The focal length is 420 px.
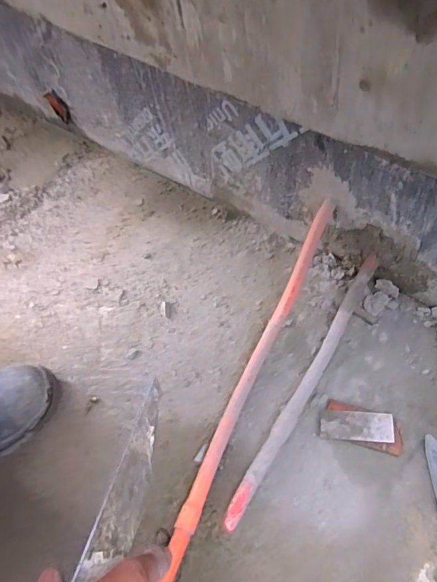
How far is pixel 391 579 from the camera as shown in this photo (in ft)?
1.58

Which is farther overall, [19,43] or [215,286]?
[19,43]

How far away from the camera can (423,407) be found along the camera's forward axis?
22.96 inches

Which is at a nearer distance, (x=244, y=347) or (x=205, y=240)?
(x=244, y=347)

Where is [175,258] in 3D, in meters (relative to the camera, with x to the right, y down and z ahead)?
(-0.070, -0.063, 0.796)

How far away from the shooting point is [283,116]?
0.60 meters

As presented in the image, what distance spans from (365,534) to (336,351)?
0.25m

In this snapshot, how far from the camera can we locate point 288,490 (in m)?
0.55

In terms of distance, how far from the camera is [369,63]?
0.47m

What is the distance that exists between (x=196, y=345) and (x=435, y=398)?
37.4 cm

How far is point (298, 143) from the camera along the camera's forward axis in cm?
61.9

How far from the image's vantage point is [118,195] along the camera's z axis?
0.91 metres

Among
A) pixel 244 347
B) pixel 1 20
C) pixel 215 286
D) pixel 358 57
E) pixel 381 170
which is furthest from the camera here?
pixel 1 20

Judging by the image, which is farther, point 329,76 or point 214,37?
point 214,37

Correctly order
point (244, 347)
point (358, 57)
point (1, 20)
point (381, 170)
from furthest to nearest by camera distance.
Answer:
1. point (1, 20)
2. point (244, 347)
3. point (381, 170)
4. point (358, 57)

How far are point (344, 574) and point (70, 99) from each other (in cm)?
99.4

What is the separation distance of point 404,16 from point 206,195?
1.675ft

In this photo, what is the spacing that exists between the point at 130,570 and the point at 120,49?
0.76m

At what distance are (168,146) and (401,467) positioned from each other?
688 millimetres

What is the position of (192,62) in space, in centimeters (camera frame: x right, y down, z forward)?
(-3.4, -35.2, 65.0)

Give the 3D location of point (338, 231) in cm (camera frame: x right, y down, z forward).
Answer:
(20.9, -10.3, 69.2)

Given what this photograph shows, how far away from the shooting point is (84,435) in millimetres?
632

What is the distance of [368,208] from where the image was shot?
615 mm
